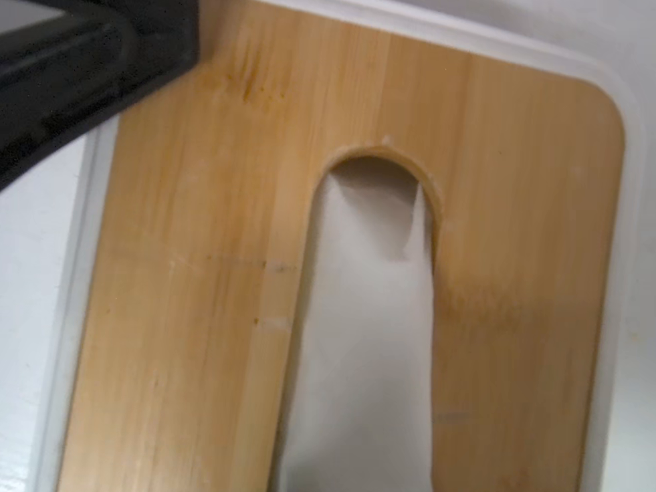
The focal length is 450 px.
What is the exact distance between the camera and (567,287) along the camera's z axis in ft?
0.34

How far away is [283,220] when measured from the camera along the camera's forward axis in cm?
10.0

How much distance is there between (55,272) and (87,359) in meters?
0.07

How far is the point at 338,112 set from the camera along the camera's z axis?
0.335 feet

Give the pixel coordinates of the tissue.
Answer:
[366,355]

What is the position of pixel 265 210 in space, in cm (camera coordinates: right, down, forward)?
(-1.3, -0.7, 10.0)

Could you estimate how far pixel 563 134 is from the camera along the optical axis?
0.10 metres

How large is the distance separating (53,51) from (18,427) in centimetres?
12.2

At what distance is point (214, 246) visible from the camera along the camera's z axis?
99 mm

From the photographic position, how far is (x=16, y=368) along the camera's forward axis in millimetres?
151

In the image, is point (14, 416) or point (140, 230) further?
point (14, 416)

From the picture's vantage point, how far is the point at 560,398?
0.332 ft

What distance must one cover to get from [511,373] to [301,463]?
0.168 ft

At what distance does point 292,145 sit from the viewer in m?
0.10

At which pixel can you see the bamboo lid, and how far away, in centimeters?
(191, 284), 9.9 centimeters

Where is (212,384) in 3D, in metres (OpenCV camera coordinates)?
(-0.024, 0.028, 0.098)

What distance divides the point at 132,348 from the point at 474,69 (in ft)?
0.32

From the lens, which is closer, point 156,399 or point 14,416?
point 156,399

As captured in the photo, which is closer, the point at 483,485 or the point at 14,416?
the point at 483,485
